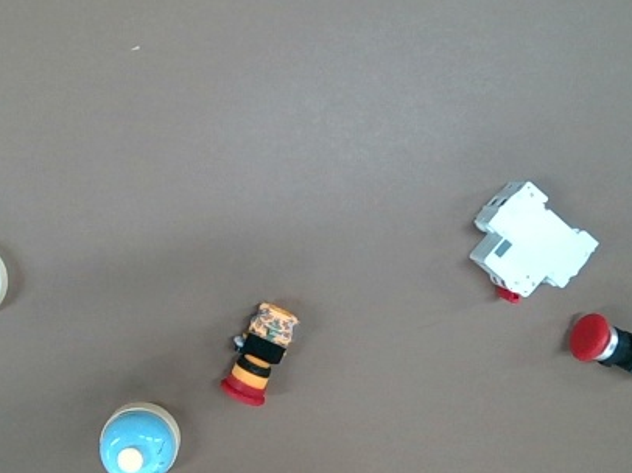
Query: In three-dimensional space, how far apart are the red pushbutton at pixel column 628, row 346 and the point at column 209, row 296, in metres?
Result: 0.327 metres
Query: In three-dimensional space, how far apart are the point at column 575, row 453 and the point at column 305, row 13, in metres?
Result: 0.421 metres
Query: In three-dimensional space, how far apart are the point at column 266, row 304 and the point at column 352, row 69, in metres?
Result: 0.192 metres
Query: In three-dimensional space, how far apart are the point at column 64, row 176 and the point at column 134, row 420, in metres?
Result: 0.199 metres
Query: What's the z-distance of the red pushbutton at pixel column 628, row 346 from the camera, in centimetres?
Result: 47.5 centimetres
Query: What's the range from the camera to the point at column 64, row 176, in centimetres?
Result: 46.1 centimetres
